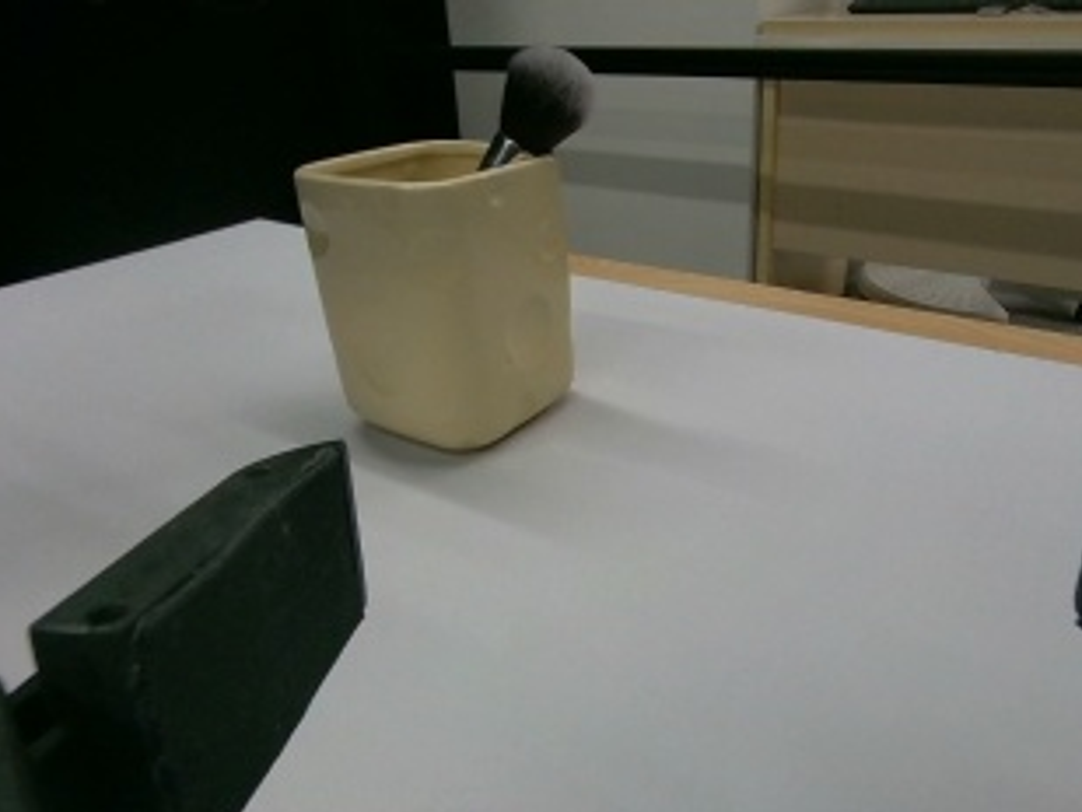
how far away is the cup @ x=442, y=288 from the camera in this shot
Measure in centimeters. 27.0 centimeters
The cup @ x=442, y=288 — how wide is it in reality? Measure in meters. 0.099 meters
